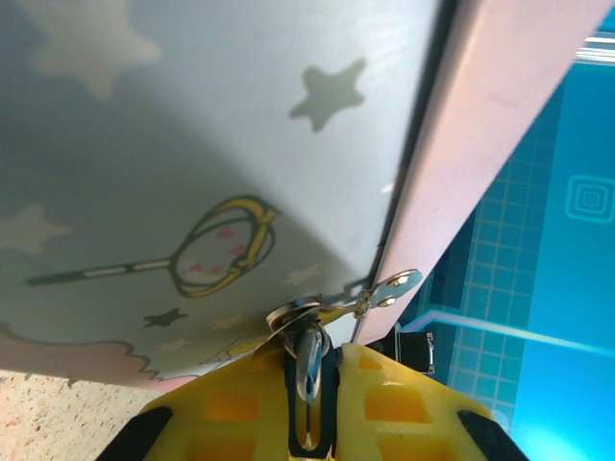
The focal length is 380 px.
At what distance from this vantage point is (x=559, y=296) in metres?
0.62

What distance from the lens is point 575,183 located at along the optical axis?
24.90 inches

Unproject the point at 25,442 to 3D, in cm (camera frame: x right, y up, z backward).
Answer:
(-11.2, -8.5, -14.8)

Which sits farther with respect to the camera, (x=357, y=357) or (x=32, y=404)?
(x=32, y=404)

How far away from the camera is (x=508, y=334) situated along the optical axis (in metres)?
0.62

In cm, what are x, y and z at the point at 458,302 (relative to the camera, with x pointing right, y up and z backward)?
(26.1, -12.4, -64.2)

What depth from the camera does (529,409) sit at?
60.8cm

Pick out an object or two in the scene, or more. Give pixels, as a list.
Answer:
- pastel tin (192, 144)

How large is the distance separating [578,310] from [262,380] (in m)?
0.71

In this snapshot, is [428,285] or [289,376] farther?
[428,285]

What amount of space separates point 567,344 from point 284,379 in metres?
0.71

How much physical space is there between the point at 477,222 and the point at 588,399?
331 mm

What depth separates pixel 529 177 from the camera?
0.65 meters

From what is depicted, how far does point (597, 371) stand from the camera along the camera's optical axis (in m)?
0.60

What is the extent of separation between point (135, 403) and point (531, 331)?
0.62 m

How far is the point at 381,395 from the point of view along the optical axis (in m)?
0.07

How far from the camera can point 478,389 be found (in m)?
0.62

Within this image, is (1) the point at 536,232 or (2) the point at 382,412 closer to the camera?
(2) the point at 382,412
